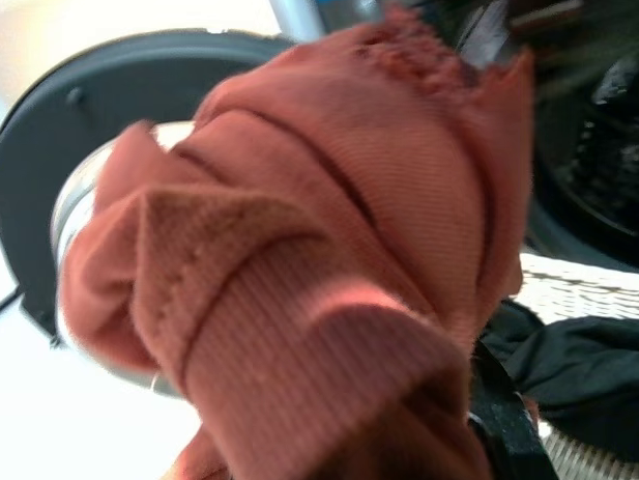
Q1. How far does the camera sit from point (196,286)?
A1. 0.056m

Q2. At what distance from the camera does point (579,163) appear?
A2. 0.370m

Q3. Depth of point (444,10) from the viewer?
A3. 0.276m

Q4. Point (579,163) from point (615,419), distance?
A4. 0.222m

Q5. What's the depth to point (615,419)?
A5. 0.258m

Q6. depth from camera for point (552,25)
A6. 0.256m

